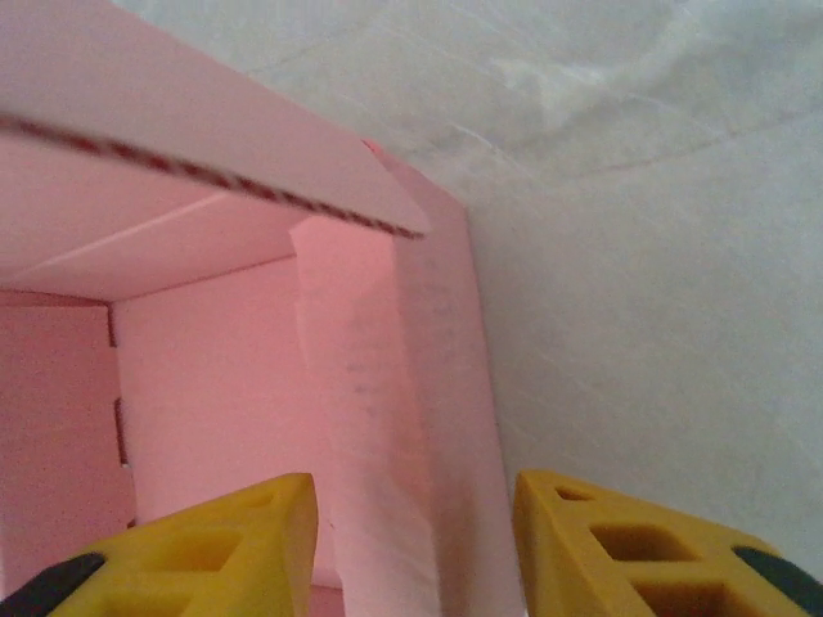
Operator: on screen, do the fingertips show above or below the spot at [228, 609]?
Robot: In the image, the fingertips are above the spot at [228, 609].
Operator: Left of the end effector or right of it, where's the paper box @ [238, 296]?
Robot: To reach the paper box @ [238, 296], the hand has to go left.
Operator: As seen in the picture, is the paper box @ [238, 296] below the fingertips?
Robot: No.
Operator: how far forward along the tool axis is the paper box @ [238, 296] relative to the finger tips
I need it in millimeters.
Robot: Counting only the direction the gripper points, the paper box @ [238, 296] is ahead of the jaw tips by 78 mm.
